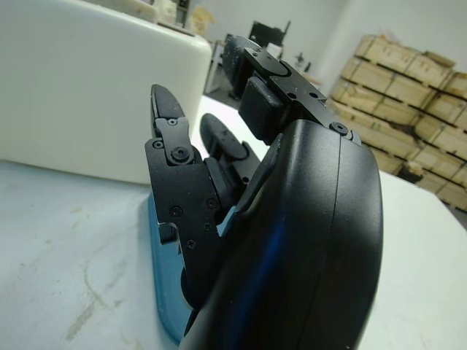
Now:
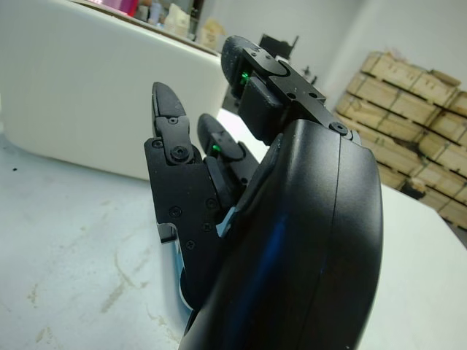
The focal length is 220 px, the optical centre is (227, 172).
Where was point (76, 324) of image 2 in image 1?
out of view
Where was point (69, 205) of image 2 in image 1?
[33, 215]
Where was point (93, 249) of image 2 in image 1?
[59, 265]
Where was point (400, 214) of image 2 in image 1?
[400, 201]
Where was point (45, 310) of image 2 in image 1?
[4, 339]
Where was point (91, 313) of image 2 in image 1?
[55, 341]
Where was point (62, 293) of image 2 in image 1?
[22, 319]
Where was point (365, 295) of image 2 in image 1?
on the gripper
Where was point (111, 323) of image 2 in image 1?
out of view
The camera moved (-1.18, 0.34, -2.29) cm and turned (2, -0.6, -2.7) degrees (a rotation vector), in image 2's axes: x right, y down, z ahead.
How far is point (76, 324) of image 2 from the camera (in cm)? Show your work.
Match in image 1: out of view, so can't triangulate
Estimated depth ~ 13.2 cm
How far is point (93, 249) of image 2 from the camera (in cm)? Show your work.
Match in image 1: (59, 265)
Lens distortion: small
Corrected for the turn = (59, 265) rotated by (-2, 0.6, 2.7) degrees = (56, 265)
Disparity in x = 56 - 93 = -37 px
Pixels from centre = 56 - 227 = -171 px
Depth = (focal length * move right - pixels from centre * move ahead) / disparity = (220 * (-1.18) - (-171) * (-2.29)) / (-37) = (-259.6 - 391.59) / (-37) = -651.19 / (-37) = 17.6 cm
